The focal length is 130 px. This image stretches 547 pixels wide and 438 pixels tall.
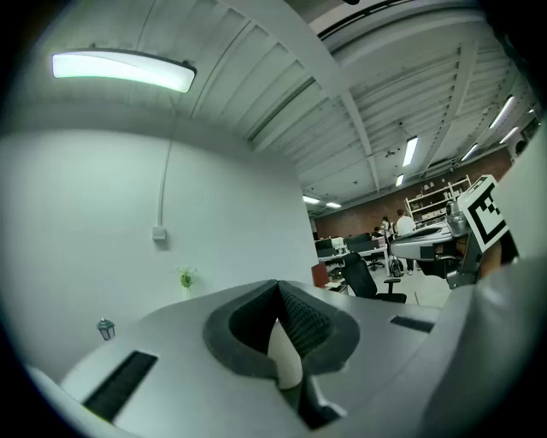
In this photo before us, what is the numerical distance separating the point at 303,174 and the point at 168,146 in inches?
102.61

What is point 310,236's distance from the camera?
2.008 meters

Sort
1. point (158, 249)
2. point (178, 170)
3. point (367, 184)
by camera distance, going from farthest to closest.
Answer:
1. point (367, 184)
2. point (178, 170)
3. point (158, 249)

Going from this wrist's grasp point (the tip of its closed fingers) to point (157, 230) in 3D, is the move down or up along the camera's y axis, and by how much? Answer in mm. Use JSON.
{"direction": "down", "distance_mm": 39}

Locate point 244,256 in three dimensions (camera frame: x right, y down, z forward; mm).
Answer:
(-284, 363, 1139)

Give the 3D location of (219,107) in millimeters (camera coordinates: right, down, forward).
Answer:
(-600, -1160, 1063)

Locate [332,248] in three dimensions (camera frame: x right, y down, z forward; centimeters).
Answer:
(169.2, 94.7, 360.0)

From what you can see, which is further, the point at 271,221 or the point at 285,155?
the point at 285,155

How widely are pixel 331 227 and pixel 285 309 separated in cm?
530.6

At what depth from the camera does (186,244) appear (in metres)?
0.828

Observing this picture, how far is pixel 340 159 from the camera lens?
2.473 meters

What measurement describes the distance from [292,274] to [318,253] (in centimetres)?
270.7

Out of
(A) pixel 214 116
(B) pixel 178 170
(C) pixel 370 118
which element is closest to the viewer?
(B) pixel 178 170

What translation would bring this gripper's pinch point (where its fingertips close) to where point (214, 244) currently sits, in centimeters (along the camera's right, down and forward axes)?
(-50.7, 17.0, 86.5)

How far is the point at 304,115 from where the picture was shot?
4.541ft

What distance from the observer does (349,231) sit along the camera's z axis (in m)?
4.640

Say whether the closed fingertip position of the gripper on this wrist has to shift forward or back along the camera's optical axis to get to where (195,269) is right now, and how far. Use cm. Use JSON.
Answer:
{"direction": "forward", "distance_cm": 61.6}

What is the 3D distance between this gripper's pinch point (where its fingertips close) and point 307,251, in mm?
1842

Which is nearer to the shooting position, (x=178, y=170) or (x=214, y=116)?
(x=178, y=170)

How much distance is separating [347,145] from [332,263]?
3.461 meters

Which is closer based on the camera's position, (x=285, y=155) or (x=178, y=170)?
(x=178, y=170)

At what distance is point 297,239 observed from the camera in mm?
1743

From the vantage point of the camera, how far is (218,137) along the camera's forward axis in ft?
4.173

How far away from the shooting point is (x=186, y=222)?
869mm

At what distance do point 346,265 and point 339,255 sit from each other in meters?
2.066

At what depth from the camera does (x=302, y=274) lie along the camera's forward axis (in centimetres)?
161.5

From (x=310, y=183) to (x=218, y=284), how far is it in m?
3.161
